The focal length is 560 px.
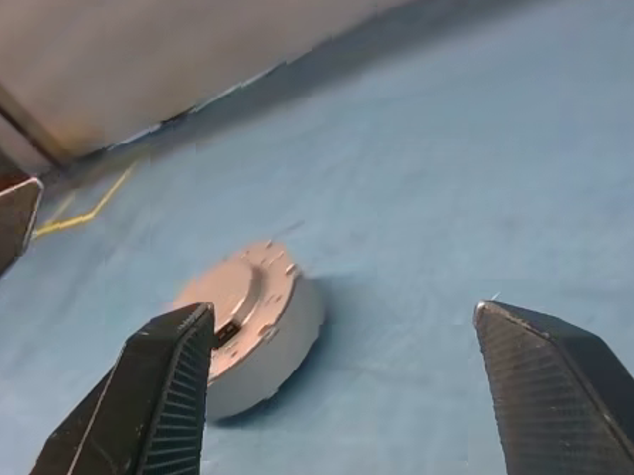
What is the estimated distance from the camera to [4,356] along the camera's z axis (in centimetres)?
51.0

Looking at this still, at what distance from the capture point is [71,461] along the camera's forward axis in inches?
2.40

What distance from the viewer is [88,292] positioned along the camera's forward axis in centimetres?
51.2

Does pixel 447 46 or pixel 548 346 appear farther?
pixel 447 46

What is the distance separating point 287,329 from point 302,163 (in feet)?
0.72

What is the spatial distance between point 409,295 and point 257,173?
249 millimetres

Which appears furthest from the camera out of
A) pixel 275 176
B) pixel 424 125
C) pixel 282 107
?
pixel 282 107

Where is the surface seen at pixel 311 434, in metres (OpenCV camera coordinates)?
(-0.002, 0.084, 0.235)

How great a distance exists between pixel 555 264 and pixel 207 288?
0.16 metres

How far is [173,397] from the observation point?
2.87 inches

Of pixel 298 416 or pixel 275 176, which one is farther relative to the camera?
pixel 275 176

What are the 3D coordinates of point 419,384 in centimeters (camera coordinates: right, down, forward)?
(4.1, 5.9, 22.4)

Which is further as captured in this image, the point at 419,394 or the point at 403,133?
the point at 403,133

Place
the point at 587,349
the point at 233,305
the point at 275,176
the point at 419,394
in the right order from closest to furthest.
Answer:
the point at 587,349 → the point at 419,394 → the point at 233,305 → the point at 275,176

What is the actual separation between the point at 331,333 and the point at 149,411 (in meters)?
0.21

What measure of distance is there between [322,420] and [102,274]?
357mm

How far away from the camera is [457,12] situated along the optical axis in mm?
502

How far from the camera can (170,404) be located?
0.234 feet

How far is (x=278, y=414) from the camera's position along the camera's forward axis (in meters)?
0.25

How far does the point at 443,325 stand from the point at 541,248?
0.172 ft

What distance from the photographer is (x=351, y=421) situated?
22.9 centimetres

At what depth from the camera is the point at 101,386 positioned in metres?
0.07

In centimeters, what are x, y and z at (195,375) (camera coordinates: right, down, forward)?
(-1.9, 2.1, 8.4)
